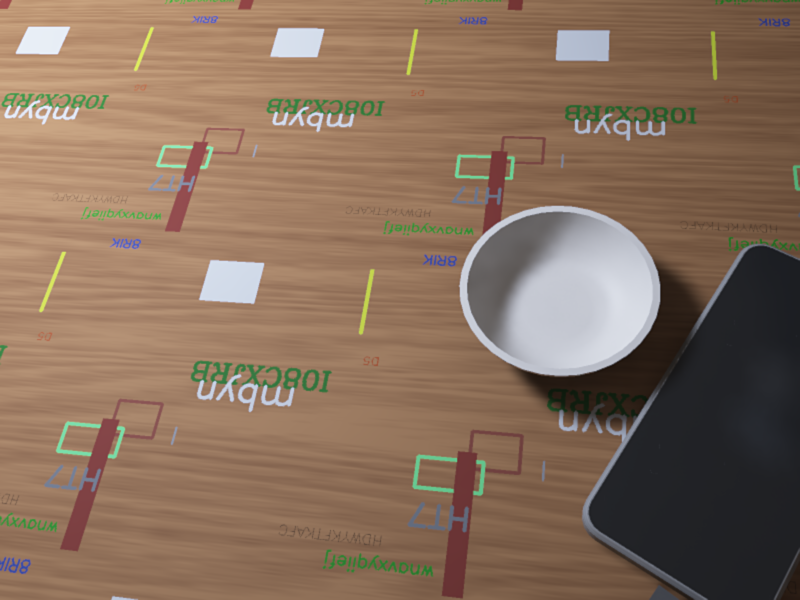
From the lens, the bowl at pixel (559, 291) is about 37.5cm away.
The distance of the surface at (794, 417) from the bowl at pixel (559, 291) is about 10.6cm.
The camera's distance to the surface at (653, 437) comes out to 33.3cm.
